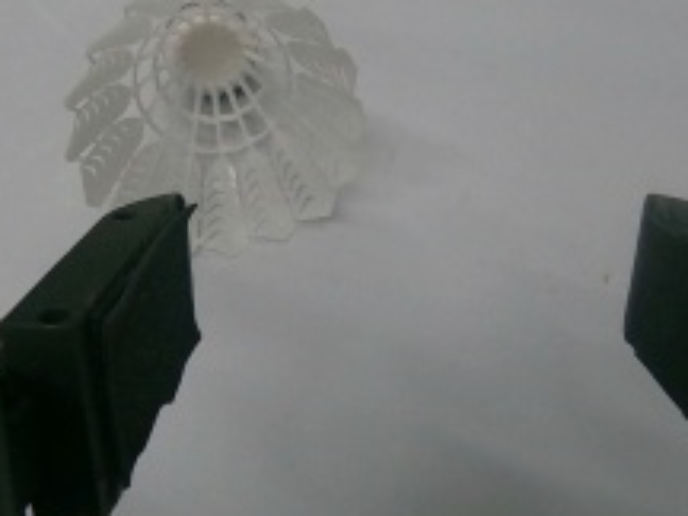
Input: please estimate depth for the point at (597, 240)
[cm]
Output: 15.3
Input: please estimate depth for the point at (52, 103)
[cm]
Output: 21.3
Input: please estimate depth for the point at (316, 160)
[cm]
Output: 16.9
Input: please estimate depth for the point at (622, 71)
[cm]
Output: 18.6
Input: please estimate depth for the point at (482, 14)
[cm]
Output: 21.0
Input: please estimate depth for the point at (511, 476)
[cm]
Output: 12.5
